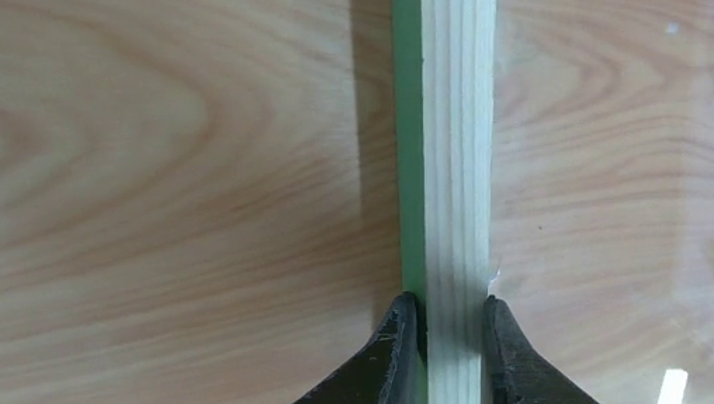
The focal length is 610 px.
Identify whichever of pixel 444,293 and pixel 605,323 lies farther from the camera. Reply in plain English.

Between pixel 444,293 and pixel 605,323, the one lying at greater depth is pixel 605,323.

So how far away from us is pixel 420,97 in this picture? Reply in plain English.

Pixel 420,97 has a depth from the camera of 0.125 metres.

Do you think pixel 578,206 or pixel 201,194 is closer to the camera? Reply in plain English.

Of pixel 201,194 and pixel 578,206, the one nearer the lens is pixel 201,194.

